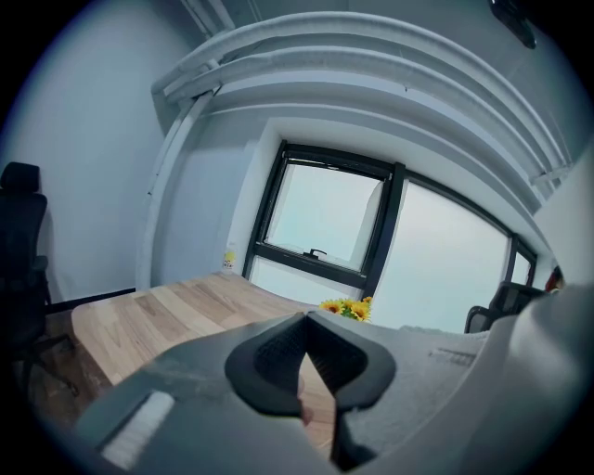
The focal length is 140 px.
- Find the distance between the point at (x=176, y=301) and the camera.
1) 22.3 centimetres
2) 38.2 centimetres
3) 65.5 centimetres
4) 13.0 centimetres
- 2
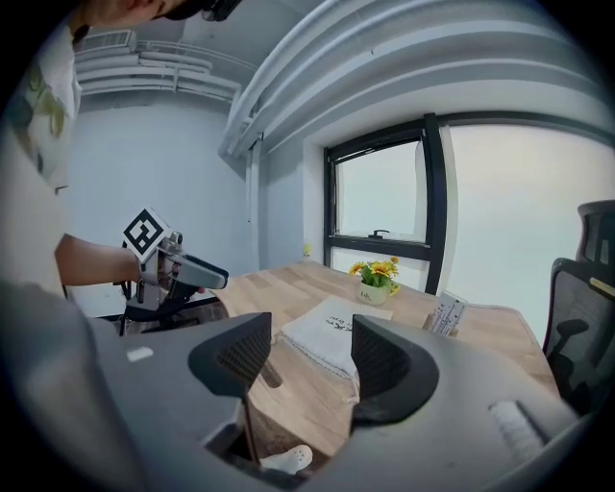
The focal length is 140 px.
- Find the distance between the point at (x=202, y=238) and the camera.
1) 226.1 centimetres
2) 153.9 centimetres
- 2
